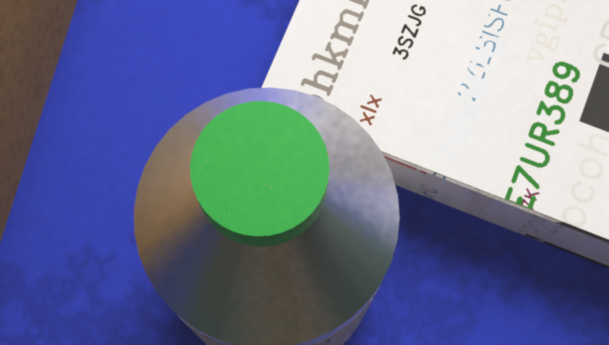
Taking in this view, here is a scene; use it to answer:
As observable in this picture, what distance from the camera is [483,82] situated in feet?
1.201

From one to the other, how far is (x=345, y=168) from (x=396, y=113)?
111mm

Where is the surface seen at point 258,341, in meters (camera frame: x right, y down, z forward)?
(-0.011, 0.042, 0.264)

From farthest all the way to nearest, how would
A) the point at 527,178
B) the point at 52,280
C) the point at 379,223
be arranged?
the point at 52,280 → the point at 527,178 → the point at 379,223

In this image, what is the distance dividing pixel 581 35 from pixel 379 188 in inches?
5.48

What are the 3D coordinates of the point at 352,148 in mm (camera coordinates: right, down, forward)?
(12, -6, 265)

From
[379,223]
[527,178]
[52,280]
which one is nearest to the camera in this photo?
[379,223]

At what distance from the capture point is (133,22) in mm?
406

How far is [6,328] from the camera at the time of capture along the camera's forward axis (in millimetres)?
378

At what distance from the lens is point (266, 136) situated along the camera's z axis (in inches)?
8.97

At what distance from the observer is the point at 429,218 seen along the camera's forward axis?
15.27 inches

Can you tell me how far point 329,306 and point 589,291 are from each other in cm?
15.6

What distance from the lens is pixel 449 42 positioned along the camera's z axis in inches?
14.55

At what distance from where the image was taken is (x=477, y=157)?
14.15 inches

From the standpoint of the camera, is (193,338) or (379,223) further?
(193,338)

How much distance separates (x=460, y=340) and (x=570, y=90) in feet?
0.316

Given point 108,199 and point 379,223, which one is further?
point 108,199

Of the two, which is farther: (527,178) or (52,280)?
(52,280)

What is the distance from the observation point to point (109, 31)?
405 millimetres

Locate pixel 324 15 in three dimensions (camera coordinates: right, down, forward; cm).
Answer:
(0.7, -5.5, 37.2)

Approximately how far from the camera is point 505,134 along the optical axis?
0.361 metres
